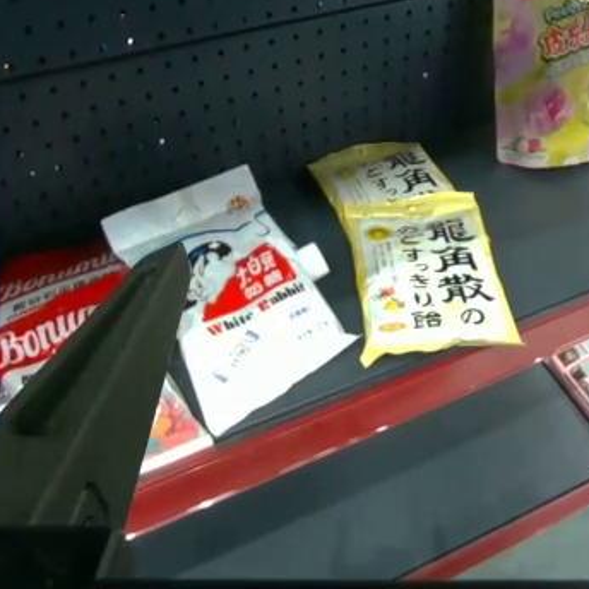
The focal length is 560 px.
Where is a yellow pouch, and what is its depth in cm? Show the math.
Pixel: (434, 305)
Endpoints: (359, 284), (493, 265)
Apparent size = √((493 − 359)² + (284 − 265)²) = 135 px
Physical size ≈ 12.1 cm
Distance = focal length × physical size ÷ apparent size = 560 × 12.1 ÷ 135 = 50.2 cm
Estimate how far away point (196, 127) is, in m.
0.547
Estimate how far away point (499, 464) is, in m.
0.806
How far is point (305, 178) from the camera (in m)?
0.619
